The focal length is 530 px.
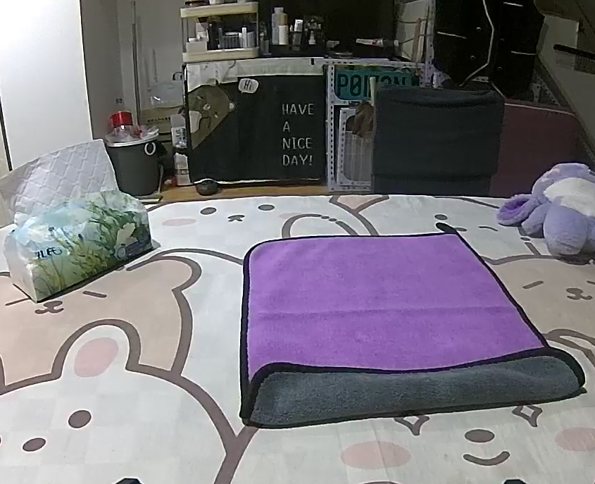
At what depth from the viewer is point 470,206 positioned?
0.818 m

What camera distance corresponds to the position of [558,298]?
560 millimetres

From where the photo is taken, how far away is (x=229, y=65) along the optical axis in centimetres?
222.3

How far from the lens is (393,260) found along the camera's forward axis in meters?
0.631

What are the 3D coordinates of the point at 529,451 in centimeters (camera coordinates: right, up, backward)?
(17.9, -15.3, -35.0)

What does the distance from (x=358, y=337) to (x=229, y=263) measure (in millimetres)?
217

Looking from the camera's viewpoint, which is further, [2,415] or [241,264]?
[241,264]

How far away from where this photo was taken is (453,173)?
1.482m

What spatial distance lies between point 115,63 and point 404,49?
138.8 centimetres

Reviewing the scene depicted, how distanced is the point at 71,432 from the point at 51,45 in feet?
6.948

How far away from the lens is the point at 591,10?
2.058 meters

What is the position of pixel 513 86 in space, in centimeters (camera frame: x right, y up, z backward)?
(93.3, 73.4, -214.3)

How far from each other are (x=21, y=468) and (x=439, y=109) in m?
1.331

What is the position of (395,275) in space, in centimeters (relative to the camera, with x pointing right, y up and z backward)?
(11.1, -3.7, -59.1)

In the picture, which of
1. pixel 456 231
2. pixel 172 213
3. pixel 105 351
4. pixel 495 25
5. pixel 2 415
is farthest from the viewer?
pixel 495 25

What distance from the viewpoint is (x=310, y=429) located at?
37.9cm

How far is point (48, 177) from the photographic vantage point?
57.7 centimetres

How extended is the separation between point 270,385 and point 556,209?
0.495 meters

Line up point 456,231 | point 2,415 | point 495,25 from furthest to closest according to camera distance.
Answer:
point 495,25, point 456,231, point 2,415

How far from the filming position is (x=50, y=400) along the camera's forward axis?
0.411 m

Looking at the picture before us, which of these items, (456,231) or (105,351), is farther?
(456,231)

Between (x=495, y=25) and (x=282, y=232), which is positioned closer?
(x=282, y=232)

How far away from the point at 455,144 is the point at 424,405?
1.180 meters
